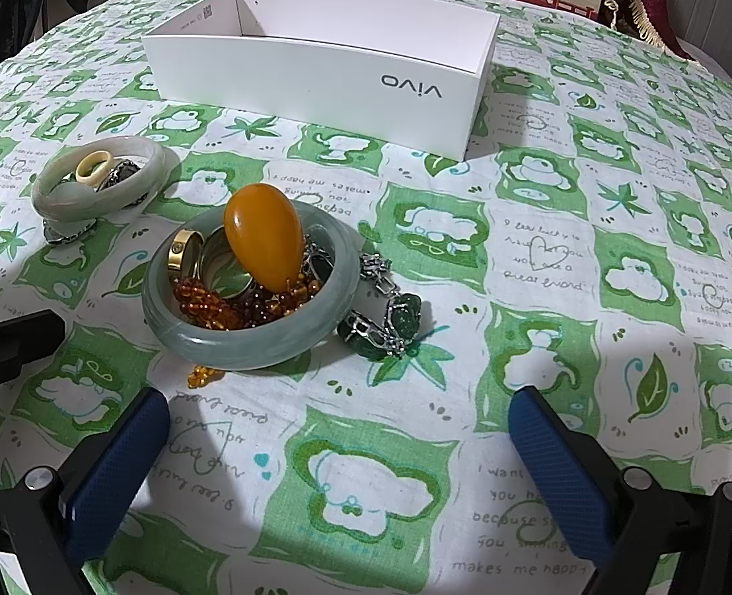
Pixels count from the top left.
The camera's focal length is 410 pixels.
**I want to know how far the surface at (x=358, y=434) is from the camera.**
About 4.2 inches

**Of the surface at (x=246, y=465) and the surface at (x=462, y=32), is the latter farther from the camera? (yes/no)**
Yes

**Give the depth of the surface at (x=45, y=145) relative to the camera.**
About 6.9 inches

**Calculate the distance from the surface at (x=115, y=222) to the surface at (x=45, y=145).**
About 4.3 inches

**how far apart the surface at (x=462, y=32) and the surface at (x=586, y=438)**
About 8.8 inches

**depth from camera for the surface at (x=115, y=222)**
About 5.8 inches

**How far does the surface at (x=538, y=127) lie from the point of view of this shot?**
About 7.6 inches

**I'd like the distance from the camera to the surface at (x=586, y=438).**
About 3.2 inches

